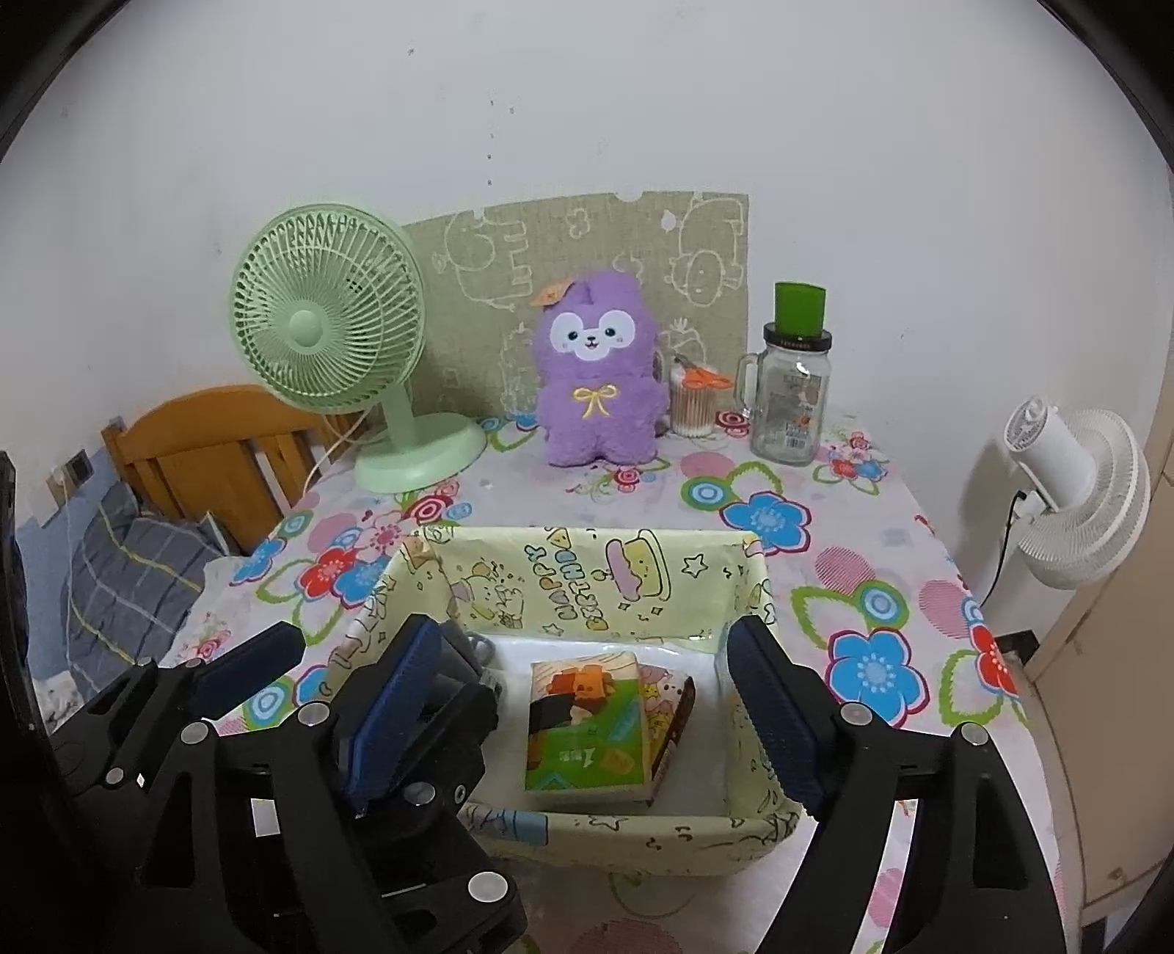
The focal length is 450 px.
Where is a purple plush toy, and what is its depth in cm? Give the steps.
Location: (595, 375)
Edge pixels: (537, 371), (653, 366)
Span in pixels = √((653 − 537)² + (371 − 366)²) = 116 px
Real span ≈ 12.5 cm
Distance from the camera = focal length × real span ÷ span in pixels = 450 × 12.5 ÷ 116 = 48.5 cm
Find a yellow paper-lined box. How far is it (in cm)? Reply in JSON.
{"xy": [588, 540], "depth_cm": 23.6}
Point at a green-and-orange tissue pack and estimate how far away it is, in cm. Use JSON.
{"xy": [588, 727], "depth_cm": 18.4}
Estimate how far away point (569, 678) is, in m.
0.21
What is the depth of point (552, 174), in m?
0.42
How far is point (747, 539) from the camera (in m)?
0.22
